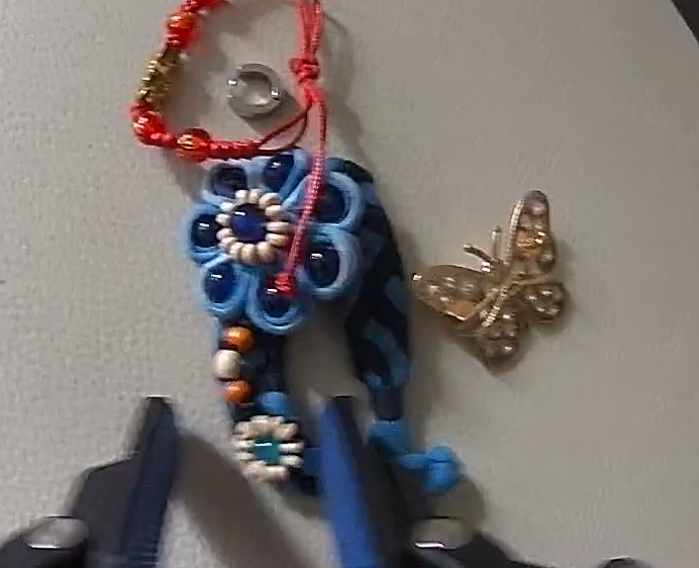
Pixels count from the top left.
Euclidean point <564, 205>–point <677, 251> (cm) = 4
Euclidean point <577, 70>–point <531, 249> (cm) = 6
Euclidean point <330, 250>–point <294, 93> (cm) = 4
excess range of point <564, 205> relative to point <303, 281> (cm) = 3
